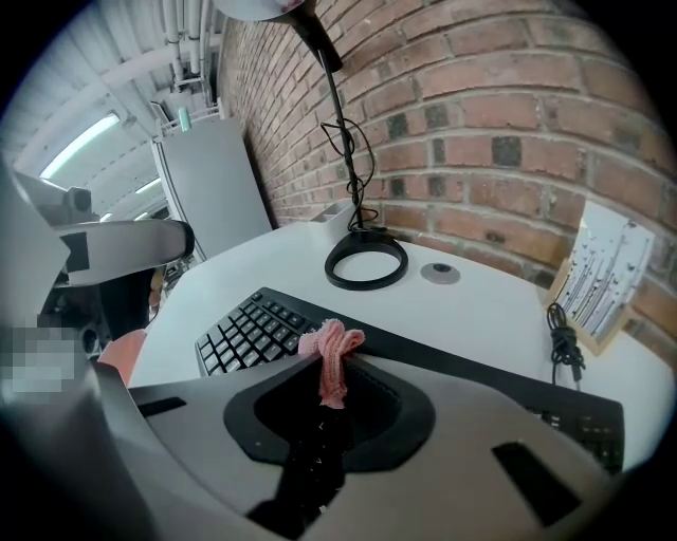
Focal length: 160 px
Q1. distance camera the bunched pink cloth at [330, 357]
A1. Around 9.7cm.

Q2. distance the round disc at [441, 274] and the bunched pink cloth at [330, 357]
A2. Around 20.4cm.

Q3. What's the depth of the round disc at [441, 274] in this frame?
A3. Around 21.1cm.

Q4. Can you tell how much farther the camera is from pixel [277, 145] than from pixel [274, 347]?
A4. Around 44.4cm.

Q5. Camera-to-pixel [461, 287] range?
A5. Around 18.0cm.

